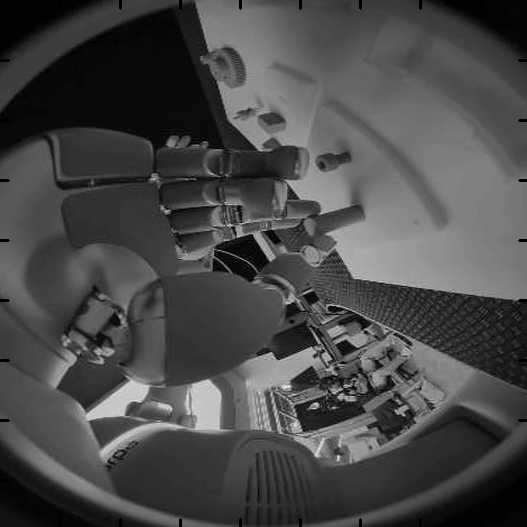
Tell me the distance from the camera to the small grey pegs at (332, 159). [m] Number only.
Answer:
0.084
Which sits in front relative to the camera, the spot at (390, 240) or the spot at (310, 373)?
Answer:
spot at (390, 240)
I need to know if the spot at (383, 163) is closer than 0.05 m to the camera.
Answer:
No.
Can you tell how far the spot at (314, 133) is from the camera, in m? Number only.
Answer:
0.097
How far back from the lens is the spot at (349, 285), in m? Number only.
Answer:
0.260
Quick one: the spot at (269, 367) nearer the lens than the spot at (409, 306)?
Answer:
No.
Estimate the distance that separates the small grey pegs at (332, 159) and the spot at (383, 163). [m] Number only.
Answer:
0.028
